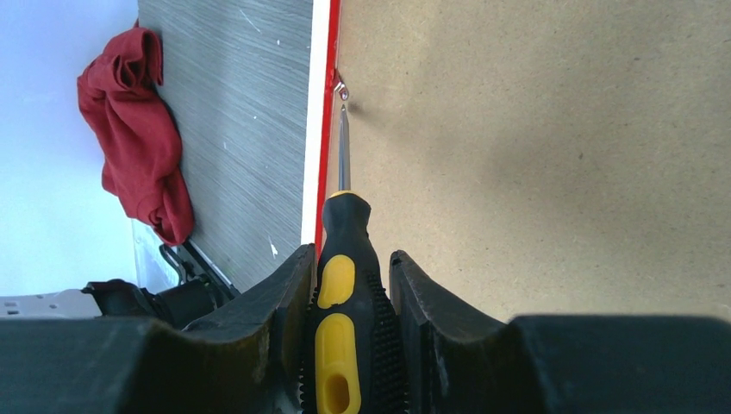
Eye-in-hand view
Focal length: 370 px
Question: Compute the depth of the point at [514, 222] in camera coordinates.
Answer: ~0.188 m.

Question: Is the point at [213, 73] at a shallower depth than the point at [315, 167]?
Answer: Nope.

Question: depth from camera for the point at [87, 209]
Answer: ~0.614 m.

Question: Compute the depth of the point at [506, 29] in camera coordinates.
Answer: ~0.169 m.

